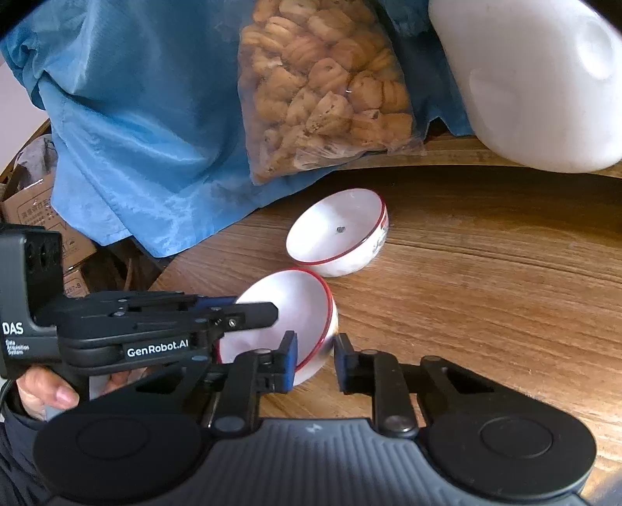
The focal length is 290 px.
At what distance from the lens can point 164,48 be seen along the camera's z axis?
22.8cm

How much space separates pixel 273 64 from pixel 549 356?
250 millimetres

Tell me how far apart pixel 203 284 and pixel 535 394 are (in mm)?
361

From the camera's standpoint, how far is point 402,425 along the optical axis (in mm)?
55

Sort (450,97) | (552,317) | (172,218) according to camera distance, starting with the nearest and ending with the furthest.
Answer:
(552,317), (450,97), (172,218)

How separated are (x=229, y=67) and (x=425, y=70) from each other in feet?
0.813

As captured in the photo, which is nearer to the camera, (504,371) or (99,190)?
(504,371)

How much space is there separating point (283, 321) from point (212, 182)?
1.096 feet

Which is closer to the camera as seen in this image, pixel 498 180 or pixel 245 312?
pixel 245 312

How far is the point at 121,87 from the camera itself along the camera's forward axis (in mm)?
280

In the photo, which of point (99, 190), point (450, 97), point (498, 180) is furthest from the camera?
point (99, 190)

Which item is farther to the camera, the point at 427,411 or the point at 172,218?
the point at 172,218

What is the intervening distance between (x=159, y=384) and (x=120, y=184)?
453 mm

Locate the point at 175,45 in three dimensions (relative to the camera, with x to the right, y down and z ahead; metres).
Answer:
(-0.160, -0.259, 0.228)

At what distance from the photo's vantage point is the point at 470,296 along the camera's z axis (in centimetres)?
16.3

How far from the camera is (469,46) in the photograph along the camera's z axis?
3.45 inches

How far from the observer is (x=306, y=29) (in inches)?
5.70

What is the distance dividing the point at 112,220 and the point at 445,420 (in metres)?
0.518

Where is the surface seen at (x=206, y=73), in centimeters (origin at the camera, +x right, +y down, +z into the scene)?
(-13.3, -24.3, 27.8)

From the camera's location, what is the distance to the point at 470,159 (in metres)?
0.156

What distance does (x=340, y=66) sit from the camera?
0.154m

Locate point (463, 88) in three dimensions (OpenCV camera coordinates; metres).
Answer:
(0.079, -0.096, 0.116)

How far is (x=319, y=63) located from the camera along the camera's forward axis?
155 mm
